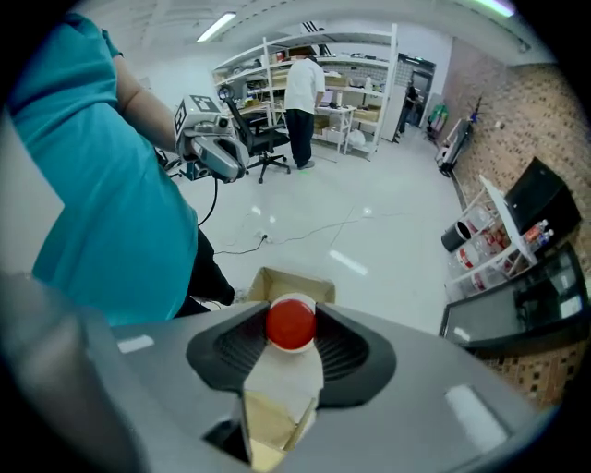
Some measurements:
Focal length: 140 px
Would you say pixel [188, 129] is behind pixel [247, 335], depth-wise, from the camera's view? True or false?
true
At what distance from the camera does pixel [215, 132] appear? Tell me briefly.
0.200 m or so.
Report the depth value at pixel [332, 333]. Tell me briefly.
About 0.079 m.
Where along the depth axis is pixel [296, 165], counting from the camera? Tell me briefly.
1.815 m.
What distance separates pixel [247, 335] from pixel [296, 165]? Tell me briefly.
About 2.040 m, straight-line.
